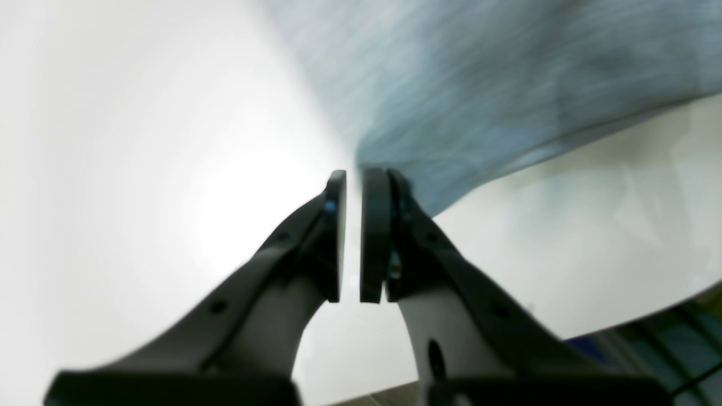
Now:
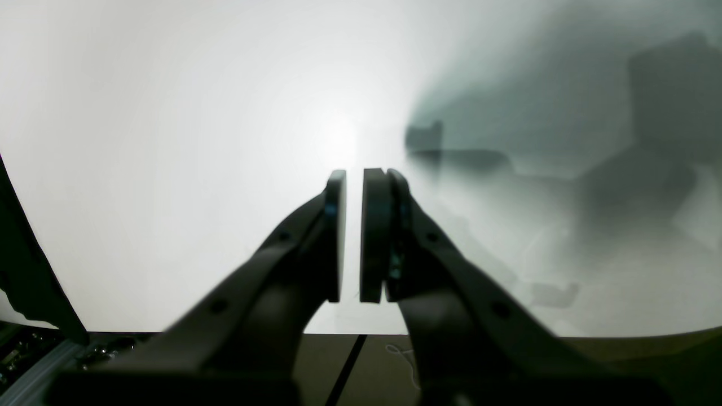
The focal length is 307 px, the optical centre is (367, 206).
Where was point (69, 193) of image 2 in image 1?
out of view
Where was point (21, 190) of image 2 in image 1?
out of view
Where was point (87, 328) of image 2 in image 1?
out of view
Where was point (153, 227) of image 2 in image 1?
[18, 379]
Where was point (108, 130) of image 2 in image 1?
out of view
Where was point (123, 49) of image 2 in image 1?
out of view
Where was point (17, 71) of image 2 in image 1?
out of view
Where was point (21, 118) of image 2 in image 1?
out of view
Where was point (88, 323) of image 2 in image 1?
out of view
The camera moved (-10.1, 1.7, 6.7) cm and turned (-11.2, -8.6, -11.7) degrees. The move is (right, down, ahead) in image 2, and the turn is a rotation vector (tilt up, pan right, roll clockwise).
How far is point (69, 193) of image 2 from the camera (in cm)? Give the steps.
Same point in image 1: out of view, so can't triangulate
Estimated depth: about 26.8 cm
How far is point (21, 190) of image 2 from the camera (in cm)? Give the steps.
Same point in image 1: out of view, so can't triangulate
Estimated depth: about 29.8 cm
